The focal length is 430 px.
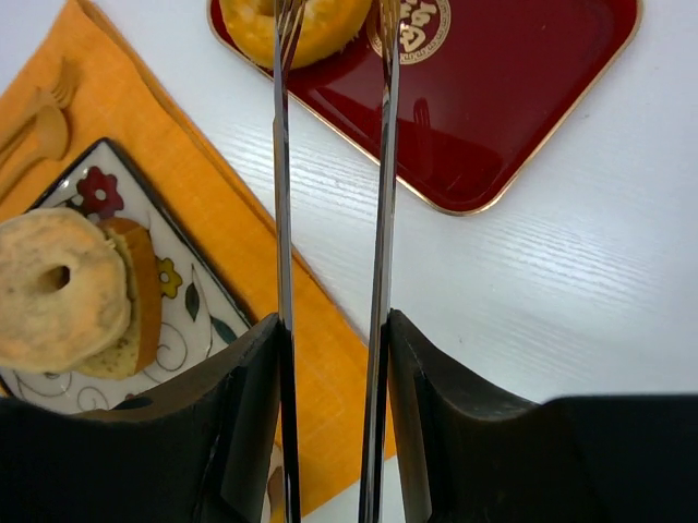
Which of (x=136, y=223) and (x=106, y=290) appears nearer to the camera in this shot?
(x=106, y=290)

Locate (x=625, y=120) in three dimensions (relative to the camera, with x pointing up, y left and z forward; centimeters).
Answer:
(8.7, -16.5, 25.6)

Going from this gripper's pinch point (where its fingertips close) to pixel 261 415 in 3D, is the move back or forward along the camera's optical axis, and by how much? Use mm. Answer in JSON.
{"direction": "back", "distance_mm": 48}

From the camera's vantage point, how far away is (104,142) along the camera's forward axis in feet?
1.026

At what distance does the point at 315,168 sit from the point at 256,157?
4.5cm

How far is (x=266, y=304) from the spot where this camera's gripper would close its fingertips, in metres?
0.166

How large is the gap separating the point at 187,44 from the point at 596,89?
0.279m

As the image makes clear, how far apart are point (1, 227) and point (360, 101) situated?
0.248 metres

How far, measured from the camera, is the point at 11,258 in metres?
0.274

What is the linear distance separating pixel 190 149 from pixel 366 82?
0.135 metres

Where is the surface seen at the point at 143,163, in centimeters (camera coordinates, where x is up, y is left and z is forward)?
(7.4, 15.3, 31.6)

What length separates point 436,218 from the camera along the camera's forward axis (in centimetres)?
28.5

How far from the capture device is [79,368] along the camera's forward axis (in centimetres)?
31.6

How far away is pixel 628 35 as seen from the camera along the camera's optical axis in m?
0.240

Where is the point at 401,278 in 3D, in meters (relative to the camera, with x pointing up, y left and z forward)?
(-0.009, -0.034, 0.293)

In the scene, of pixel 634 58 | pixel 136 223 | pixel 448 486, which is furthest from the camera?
pixel 136 223

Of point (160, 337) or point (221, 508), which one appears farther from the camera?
point (160, 337)

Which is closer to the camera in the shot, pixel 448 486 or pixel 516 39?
pixel 448 486

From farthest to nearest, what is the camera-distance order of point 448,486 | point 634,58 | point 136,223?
point 136,223
point 634,58
point 448,486

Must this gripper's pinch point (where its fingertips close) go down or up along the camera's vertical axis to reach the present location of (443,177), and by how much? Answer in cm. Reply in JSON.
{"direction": "up", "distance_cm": 7.6}

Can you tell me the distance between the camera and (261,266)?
305mm

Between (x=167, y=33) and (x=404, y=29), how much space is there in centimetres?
17.5

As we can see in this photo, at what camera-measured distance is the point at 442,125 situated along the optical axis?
0.907ft

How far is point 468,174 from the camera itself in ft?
0.900

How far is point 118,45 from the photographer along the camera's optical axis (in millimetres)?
317

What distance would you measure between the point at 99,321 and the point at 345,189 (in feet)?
0.600

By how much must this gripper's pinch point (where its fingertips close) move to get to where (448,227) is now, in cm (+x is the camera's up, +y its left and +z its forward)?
(4.4, -6.9, 13.4)
